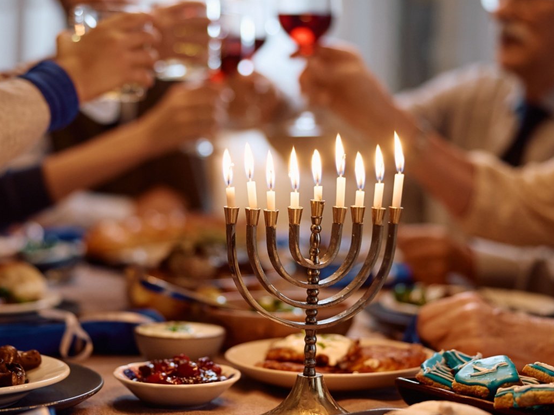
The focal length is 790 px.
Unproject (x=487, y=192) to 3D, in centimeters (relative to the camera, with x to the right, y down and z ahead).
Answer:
(59, -4, 224)

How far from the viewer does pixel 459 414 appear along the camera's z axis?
0.79 m

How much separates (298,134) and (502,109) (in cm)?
185

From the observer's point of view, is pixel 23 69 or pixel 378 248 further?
pixel 23 69

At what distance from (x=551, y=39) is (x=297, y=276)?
168 cm

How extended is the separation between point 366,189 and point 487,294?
281 cm

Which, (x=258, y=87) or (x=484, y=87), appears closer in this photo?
(x=258, y=87)

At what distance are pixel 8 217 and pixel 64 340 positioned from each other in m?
1.24

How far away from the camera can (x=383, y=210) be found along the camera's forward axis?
37.0 inches

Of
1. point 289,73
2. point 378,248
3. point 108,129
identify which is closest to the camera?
point 378,248

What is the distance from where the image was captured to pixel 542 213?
2160 millimetres

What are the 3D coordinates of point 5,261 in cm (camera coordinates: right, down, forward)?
(-72, 14, 208)

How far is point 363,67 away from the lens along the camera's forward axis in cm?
208

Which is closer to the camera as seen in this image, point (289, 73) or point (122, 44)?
point (122, 44)

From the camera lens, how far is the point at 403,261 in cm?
240

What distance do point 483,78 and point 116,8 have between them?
7.99 ft

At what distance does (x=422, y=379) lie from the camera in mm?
991

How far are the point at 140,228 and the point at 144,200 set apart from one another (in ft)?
3.23

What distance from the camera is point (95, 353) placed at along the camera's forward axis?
1.35 metres

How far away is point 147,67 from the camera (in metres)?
1.39

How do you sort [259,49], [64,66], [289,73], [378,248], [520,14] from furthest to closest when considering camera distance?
1. [289,73]
2. [520,14]
3. [259,49]
4. [64,66]
5. [378,248]

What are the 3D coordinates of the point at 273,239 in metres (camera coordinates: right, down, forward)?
(0.00, 0.04, 0.95)

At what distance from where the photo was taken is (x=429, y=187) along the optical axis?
2.28 meters
